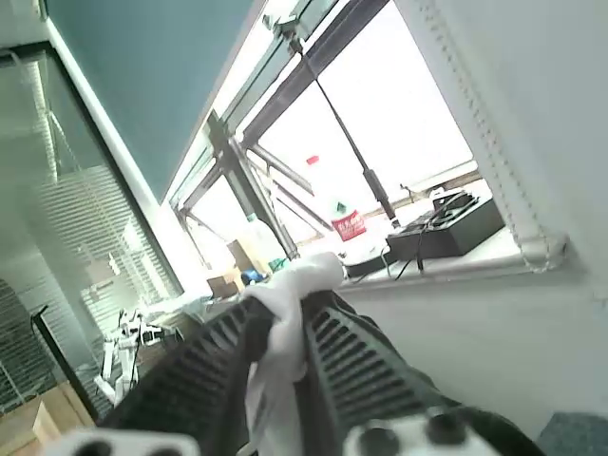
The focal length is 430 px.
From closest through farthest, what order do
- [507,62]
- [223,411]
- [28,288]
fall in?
1. [223,411]
2. [507,62]
3. [28,288]

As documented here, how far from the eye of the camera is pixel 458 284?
64.3 centimetres

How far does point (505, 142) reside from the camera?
47.9cm

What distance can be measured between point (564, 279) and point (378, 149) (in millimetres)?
522

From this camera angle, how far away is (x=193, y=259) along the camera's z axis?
2.020 metres

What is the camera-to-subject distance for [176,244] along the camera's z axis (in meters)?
2.021

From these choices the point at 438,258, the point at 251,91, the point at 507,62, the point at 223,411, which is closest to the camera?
the point at 223,411

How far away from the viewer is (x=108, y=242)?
6.792ft

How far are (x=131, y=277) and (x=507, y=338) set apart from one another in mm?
1824

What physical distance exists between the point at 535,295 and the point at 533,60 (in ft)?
0.961

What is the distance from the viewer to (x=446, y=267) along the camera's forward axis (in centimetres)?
64.5

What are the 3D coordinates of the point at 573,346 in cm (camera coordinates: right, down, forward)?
(35.1, 15.5, 54.8)

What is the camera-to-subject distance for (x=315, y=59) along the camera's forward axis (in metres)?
0.918

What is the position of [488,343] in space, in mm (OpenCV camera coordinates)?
(289, 179, 648)

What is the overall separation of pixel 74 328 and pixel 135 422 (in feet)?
7.245

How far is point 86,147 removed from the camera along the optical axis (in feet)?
6.804

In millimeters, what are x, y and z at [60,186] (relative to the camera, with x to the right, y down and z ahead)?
(-1107, -174, 2047)

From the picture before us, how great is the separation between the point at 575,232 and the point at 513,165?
0.094m

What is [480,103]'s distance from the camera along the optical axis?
0.482 m

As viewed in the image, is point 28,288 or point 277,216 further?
point 28,288

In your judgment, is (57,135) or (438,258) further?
(57,135)

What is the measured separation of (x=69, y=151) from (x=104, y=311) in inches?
30.48
